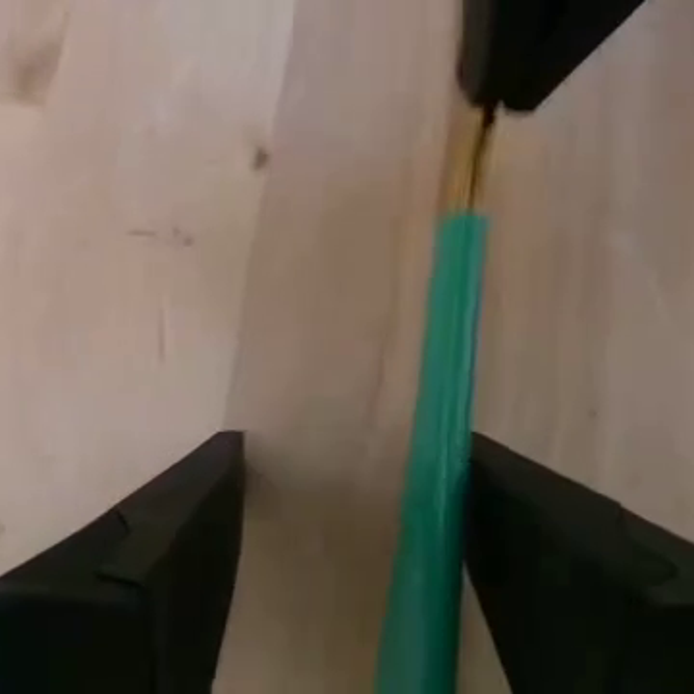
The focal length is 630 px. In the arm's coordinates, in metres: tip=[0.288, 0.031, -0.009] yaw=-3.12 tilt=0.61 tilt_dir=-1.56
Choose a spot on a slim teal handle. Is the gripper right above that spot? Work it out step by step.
Slim teal handle: at (432, 444)
Where the gripper would land: (353, 464)
Error right in the picture ≈ 0.012 m
Error up in the picture ≈ 0.003 m
Picture right, in the arm's axes = (cos(yaw), sin(yaw)) = (cos(-3.12), sin(-3.12)) = (-1.000, -0.022)
Picture up, in the arm's axes = (-sin(yaw), cos(yaw)) = (0.022, -1.000)
Move = error right × picture right + error up × picture up = 0.012 × (-1.000, -0.022) + 0.003 × (0.022, -1.000) = (-0.012, -0.003) m
New position = tip + move = (0.288, 0.031) + (-0.012, -0.003) = (0.276, 0.028) m
Length of the move = √((-0.012)² + (-0.003)²) = 0.012 m
Lined up (within 0.02 m)? 0.012 < 0.02, so yes
